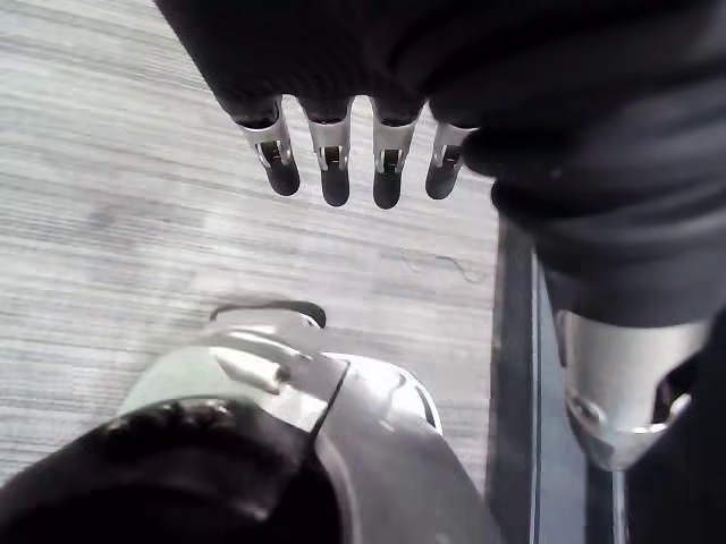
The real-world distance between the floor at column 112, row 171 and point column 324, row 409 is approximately 57.9 cm.
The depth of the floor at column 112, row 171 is 55.4 cm.
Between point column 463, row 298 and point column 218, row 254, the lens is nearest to point column 218, row 254.
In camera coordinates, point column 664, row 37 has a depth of 4.0 cm.
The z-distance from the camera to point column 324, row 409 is 20.8 cm.
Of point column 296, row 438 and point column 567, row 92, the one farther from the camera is point column 296, row 438.
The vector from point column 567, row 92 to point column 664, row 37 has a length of 1.1 cm.
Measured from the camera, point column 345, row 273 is 62.2 cm away.
